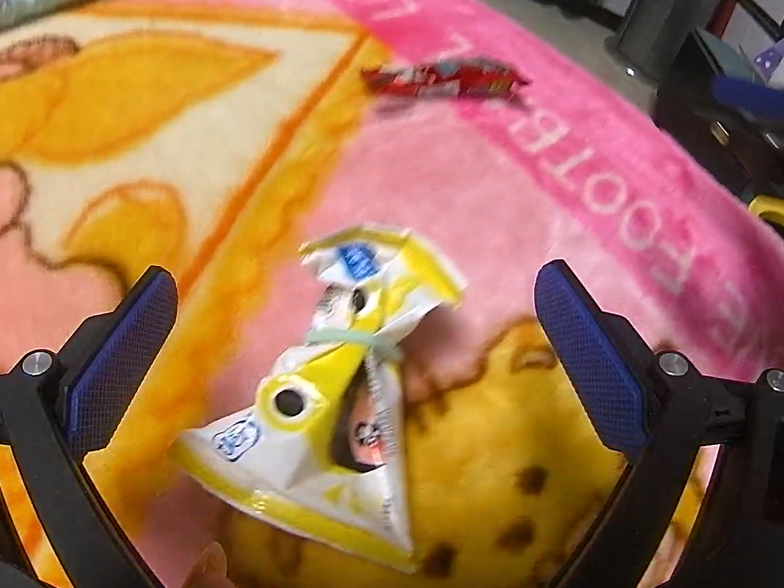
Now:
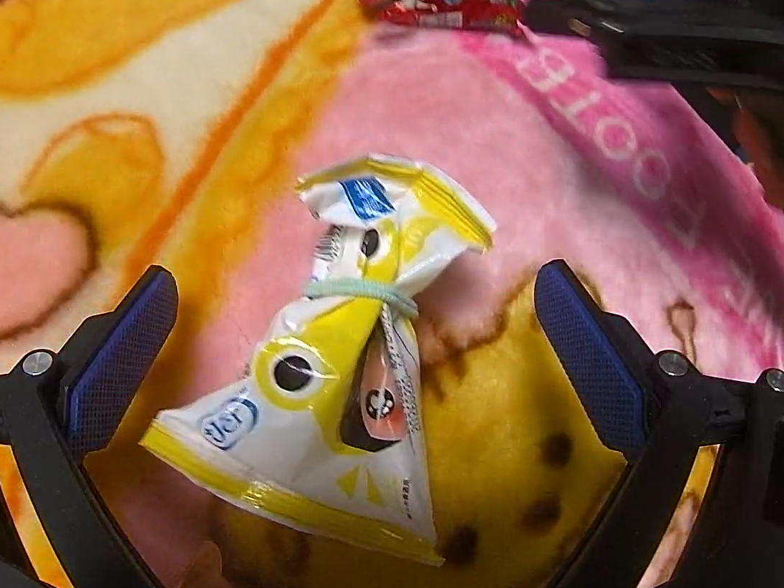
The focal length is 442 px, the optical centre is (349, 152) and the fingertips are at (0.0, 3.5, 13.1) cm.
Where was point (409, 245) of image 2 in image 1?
[393, 301]
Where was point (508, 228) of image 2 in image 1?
[491, 284]
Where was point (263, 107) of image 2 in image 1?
[274, 178]
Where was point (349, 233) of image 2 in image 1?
[343, 291]
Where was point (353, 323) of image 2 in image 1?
[341, 364]
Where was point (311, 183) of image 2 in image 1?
[311, 249]
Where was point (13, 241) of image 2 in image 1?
[54, 290]
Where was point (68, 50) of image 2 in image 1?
[98, 120]
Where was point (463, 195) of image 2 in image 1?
[442, 258]
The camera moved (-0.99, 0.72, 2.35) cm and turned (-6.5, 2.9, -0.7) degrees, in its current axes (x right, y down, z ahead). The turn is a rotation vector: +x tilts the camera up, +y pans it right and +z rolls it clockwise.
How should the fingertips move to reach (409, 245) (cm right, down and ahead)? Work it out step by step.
Same point in image 1: (393, 301)
Lens distortion: small
With the camera's turn undone = (393, 301) rotated by (6.5, -2.9, 0.7) degrees = (368, 247)
Disparity in x = 368 - 409 = -41 px
Pixels from centre = 368 - 349 = 19 px
Depth = (focal length × move right - pixels from centre × move ahead) / disparity = (442 × (-0.99) - 19 × 2.35) / (-41) = (-437.58 - 44.65) / (-41) = -482.23 / (-41) = 11.8 cm
Right of the camera = (x - centre x) × depth / focal length = (409 - 349) × 11.8 / 442 = 1.6 cm
Down from the camera = (y - centre y) × depth / focal length = (245 - 152) × 11.8 / 442 = 2.5 cm
From the fingertips = (right, down, depth) - fingertips = (1.6, 2.5, 11.8) - (0.0, 3.5, 13.1) = (1.6, -1.0, -1.3) cm
Would closing now pinch that exact spot? maybe
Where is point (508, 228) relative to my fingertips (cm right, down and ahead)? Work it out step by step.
Same point in image 1: (491, 284)
Lens distortion: small
With the camera's turn undone = (491, 284) rotated by (6.5, -2.9, 0.7) degrees = (462, 231)
Disparity in x = 462 - 508 = -46 px
Pixels from centre = 462 - 349 = 113 px
Depth = (focal length × move right - pixels from centre × move ahead) / disparity = (442 × (-0.99) - 113 × 2.35) / (-46) = (-437.58 - 265.55) / (-46) = -703.13 / (-46) = 15.3 cm
Right of the camera ≈ 5.8 cm
Down from the camera ≈ 2.8 cm
From the fingertips = (right, down, depth) - fingertips = (5.8, 2.8, 15.3) - (0.0, 3.5, 13.1) = (5.8, -0.7, 2.2) cm
Would closing now pinch that exact spot? no
